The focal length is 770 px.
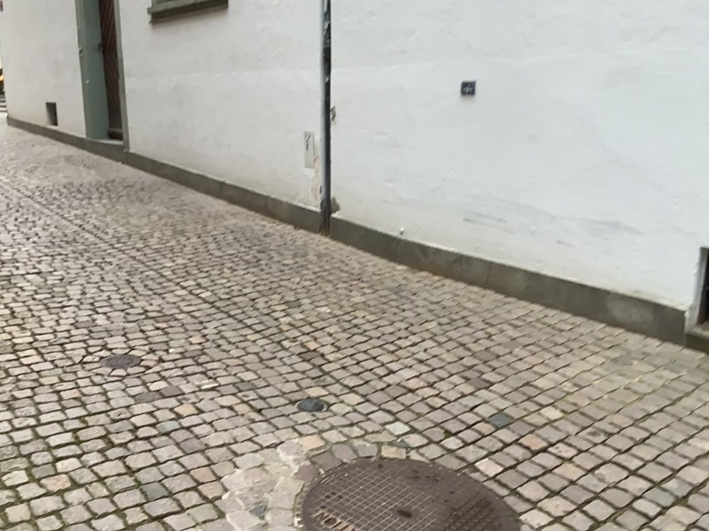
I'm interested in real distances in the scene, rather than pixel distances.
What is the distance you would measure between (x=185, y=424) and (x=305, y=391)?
1.99ft

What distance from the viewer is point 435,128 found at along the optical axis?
4963 mm

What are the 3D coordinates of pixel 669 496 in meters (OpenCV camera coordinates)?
(1.09, 0.80, 2.68)

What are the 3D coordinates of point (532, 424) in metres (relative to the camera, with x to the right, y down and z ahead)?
(0.73, 0.66, 3.19)

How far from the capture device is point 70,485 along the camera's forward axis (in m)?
2.57

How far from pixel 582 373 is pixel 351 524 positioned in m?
1.59

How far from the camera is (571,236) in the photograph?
4.29 meters

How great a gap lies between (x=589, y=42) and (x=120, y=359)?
2.87 meters

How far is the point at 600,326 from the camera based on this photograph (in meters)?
4.15

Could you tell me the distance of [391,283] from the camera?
193 inches

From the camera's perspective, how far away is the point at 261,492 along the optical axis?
264 cm

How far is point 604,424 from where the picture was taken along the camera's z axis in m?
3.16

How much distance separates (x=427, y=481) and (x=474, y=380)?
2.88 feet

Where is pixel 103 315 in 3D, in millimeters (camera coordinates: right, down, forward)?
(-1422, 285, 4278)

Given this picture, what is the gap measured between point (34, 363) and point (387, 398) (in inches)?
66.1

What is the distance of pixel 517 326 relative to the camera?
4.19m

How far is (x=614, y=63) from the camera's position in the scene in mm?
3948
